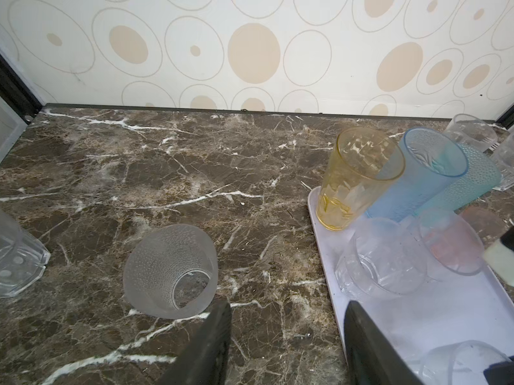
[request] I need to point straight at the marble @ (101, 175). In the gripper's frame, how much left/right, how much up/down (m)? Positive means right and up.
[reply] (-0.290, -0.044)
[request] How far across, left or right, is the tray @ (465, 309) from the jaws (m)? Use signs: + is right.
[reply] 0.260
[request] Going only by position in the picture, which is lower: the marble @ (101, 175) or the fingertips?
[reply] the fingertips
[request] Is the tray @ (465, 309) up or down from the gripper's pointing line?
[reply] down
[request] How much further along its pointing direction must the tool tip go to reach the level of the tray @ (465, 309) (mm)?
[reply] 142
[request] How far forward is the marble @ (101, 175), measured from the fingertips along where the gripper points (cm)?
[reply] 26.1
